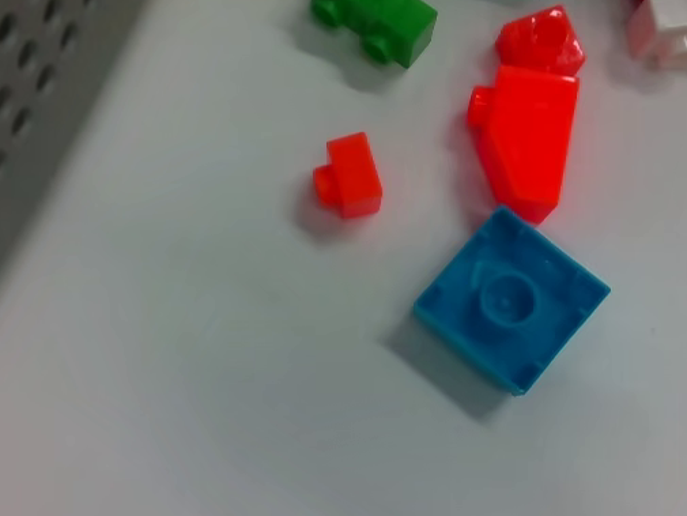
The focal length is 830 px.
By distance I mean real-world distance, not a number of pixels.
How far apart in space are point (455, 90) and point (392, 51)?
0.02 meters

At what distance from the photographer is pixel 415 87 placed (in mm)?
213

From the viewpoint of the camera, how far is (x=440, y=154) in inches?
8.23

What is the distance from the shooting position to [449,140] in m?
0.21

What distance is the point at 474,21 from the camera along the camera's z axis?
21.7 cm

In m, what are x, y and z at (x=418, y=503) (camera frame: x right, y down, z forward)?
(0.017, 0.056, 0.190)

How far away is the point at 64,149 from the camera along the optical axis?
7.65 inches

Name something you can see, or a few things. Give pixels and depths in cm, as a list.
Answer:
- blue block [512,297]: 19.2 cm

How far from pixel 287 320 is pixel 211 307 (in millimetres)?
19

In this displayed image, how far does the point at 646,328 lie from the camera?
0.20 m

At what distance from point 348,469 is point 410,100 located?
9.3 cm

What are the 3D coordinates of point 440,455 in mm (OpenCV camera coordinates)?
(22, 46, 193)

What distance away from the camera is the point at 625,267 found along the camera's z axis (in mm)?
203

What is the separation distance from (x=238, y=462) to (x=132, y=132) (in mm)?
86

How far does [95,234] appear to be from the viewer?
0.20 metres
